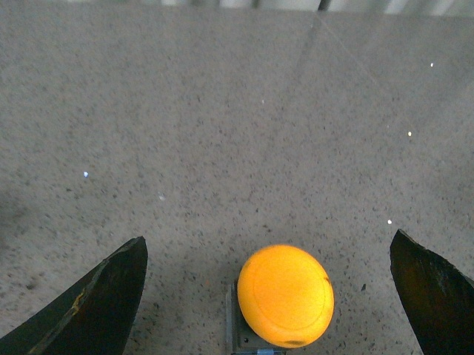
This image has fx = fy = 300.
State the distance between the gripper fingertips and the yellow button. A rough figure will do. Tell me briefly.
The fingertips are 2 centimetres from the yellow button.
